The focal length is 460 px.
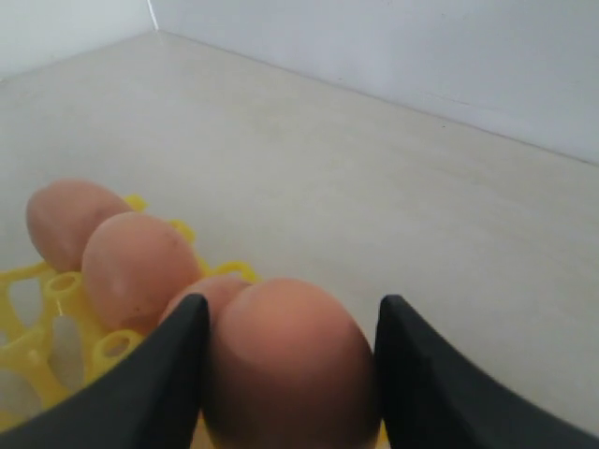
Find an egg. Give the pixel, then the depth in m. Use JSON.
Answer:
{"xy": [285, 365], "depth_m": 0.090}

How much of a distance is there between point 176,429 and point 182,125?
0.357m

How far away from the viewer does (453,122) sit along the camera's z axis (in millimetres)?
353

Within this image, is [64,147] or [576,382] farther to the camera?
[64,147]

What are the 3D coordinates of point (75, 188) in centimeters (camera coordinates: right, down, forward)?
(-10.5, -0.8, 21.9)

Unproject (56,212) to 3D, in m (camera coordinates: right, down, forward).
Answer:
(-0.111, 0.003, 0.215)

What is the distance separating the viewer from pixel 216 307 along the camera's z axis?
0.129 m

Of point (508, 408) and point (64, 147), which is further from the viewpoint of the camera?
point (64, 147)

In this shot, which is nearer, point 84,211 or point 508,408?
point 508,408

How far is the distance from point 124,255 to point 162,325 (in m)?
0.093

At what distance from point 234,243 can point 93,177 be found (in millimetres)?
159

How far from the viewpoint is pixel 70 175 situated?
37.1cm

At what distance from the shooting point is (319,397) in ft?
0.294

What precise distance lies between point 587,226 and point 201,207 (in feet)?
0.740

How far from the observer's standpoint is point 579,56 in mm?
258

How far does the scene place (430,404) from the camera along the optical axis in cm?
8.3

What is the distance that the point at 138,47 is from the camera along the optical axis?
0.646 m

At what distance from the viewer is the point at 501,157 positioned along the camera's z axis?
30.6 centimetres
